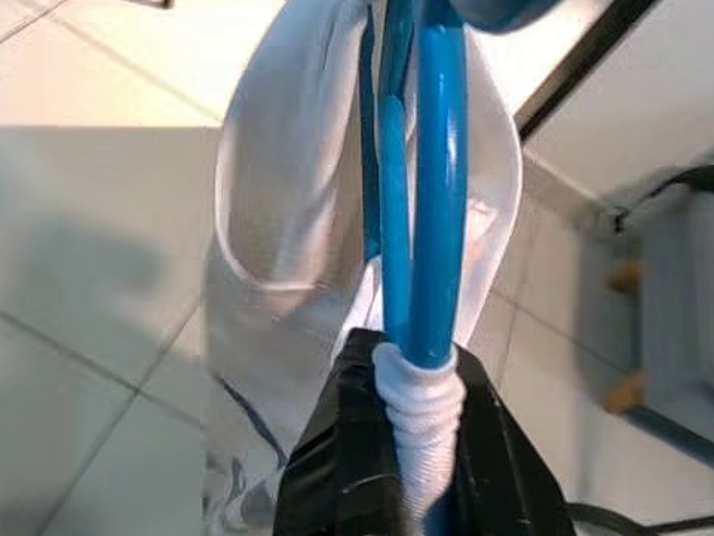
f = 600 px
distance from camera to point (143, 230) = 91.7 centimetres
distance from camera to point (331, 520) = 6.0 centimetres
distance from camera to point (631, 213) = 121.5 centimetres
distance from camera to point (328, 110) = 14.3 centimetres
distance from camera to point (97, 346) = 81.8 centimetres
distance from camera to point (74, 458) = 74.2 centimetres
